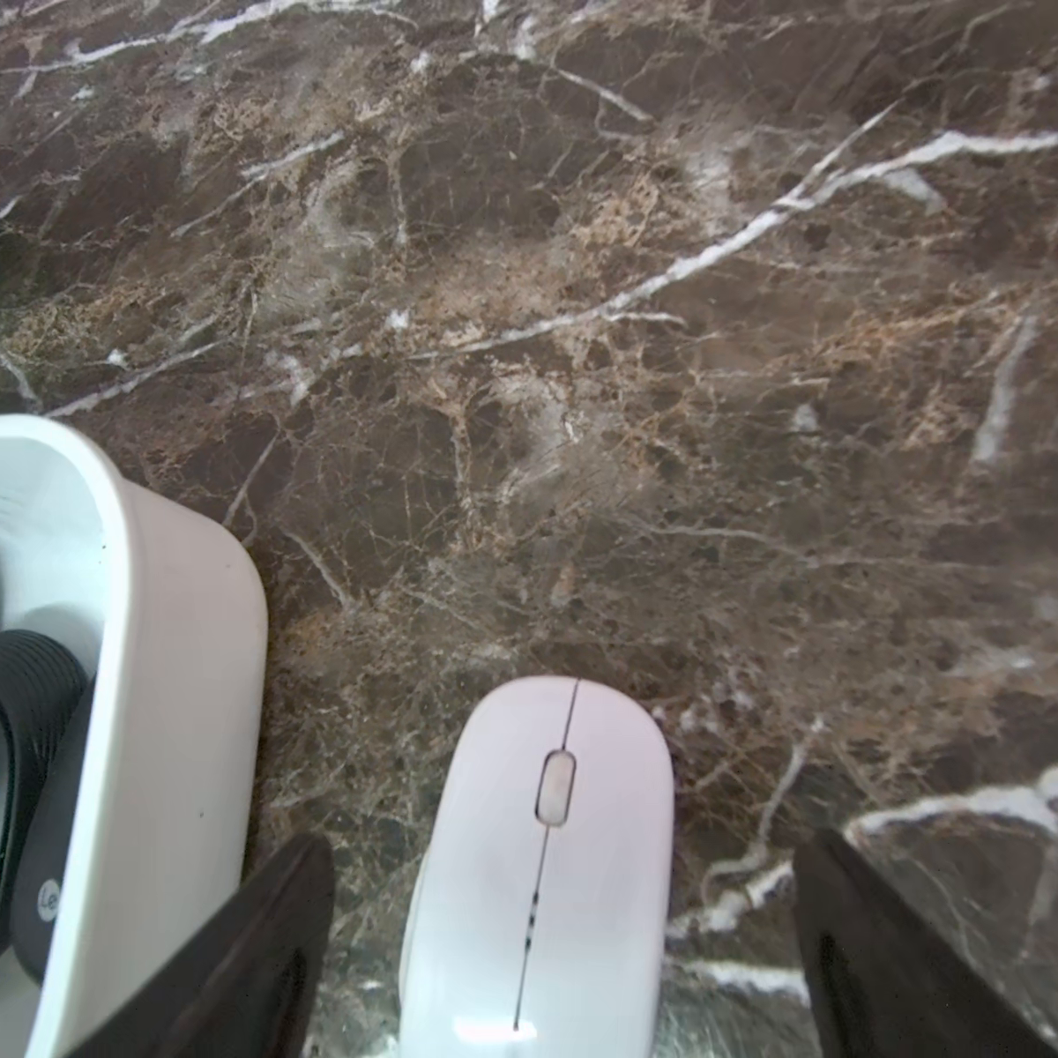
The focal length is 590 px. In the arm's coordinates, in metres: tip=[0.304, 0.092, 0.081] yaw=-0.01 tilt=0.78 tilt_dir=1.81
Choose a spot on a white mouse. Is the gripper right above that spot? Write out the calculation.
White mouse: pixel (533, 945)
Going straight down, the gripper lands at: (604, 823)
Offset right in the picture ≈ -0.016 m
Offset up in the picture ≈ -0.022 m
Picture right, in the arm's axes = (cos(yaw), sin(yaw)) = (cos(-0.01), sin(-0.01)) = (1.000, -0.010)
Picture up, in the arm's axes = (-sin(yaw), cos(yaw)) = (0.010, 1.000)
Move = offset right · picture right + offset up · picture up = -0.016 · (1.000, -0.010) + (-0.022) · (0.010, 1.000) = (-0.016, -0.022) m
Target = tip + move = (0.304, 0.092) + (-0.016, -0.022) = (0.288, 0.070) m
Length of the move = √((-0.016)² + (-0.022)²) = 0.027 m
Lined up (within 0.02 m)? 0.027 ≥ 0.02, so no
